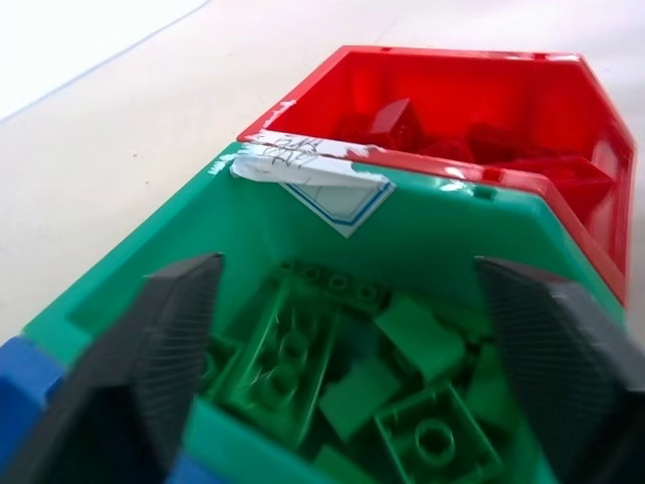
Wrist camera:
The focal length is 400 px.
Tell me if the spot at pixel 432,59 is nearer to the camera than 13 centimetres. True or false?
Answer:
False
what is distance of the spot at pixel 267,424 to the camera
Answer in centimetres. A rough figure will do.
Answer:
15
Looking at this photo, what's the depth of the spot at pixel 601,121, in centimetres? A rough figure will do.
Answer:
20
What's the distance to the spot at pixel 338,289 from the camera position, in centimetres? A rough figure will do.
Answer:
19
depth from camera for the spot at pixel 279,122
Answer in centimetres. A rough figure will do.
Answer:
21
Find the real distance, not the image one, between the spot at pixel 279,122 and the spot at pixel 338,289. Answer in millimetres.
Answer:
94
